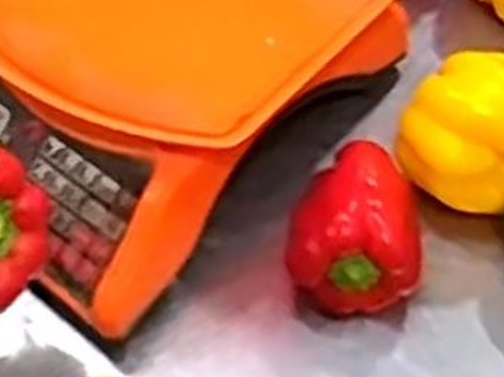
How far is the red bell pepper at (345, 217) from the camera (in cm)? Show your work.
Edge pixels: (357, 140), (355, 317)
Physical span ~ 10.8 cm
Apparent span = sqrt((357 - 355)**2 + (317 - 140)**2) = 177 px
Focal length ~ 1130 px
Depth = focal length * physical span / apparent span = 1130 * 10.8 / 177 = 68.9 cm
